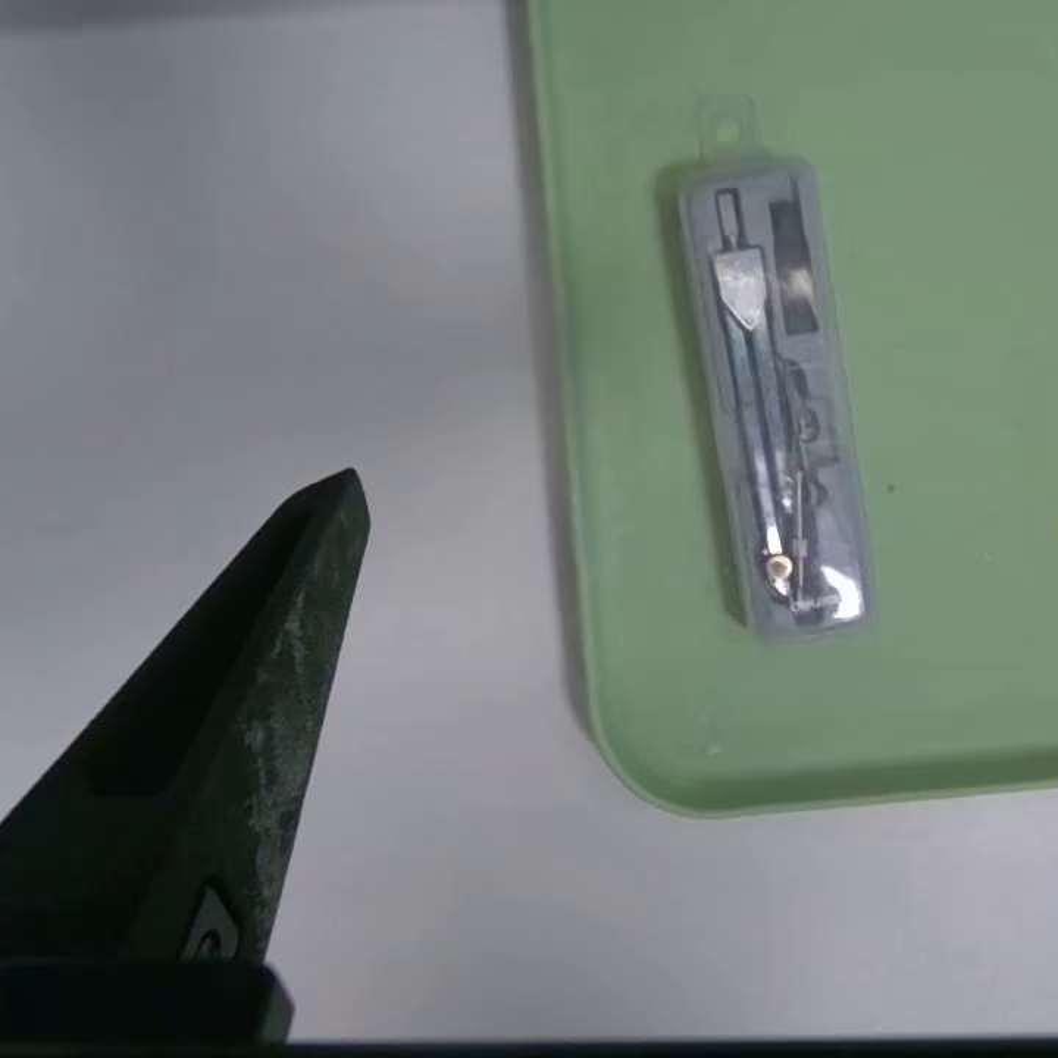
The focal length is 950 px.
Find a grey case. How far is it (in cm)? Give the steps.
Pixel: (776, 397)
Edges: (740, 160), (812, 632)
Apparent size = √((812 - 740)² + (632 - 160)²) = 477 px
Real size ≈ 12.4 cm
Depth = focal length · real size / apparent size = 950 · 12.4 / 477 = 24.7 cm
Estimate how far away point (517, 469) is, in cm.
26.0
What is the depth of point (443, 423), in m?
0.258
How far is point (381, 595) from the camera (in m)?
0.264
